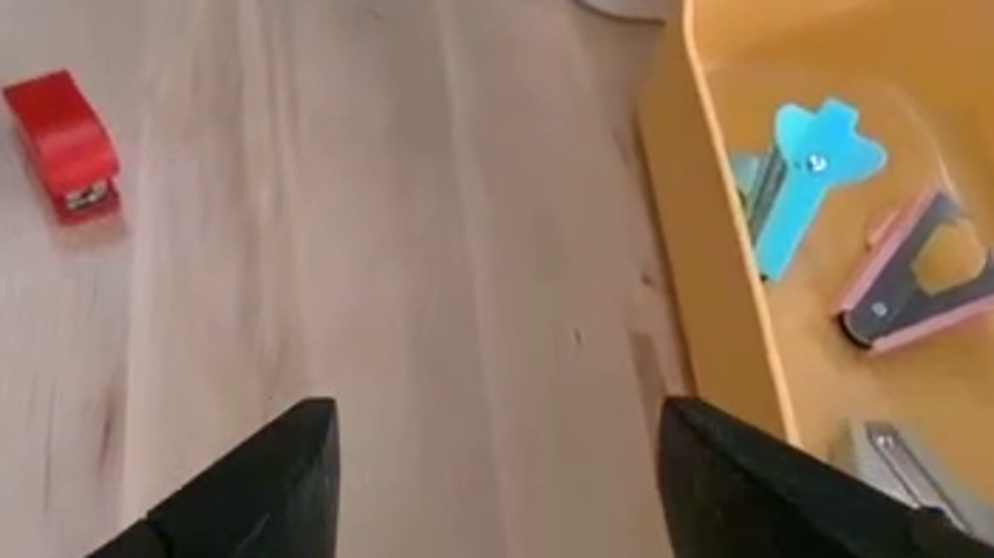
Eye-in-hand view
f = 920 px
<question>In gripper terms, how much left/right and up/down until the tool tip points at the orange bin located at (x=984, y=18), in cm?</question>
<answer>Approximately 16.5 cm to the right and 3.0 cm up.</answer>
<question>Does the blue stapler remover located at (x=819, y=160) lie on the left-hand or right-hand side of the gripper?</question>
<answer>Easy: right.</answer>
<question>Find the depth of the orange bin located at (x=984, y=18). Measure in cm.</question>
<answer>It's 28.8 cm away.</answer>
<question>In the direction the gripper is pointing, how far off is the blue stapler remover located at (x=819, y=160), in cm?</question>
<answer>The blue stapler remover located at (x=819, y=160): 15.2 cm.</answer>
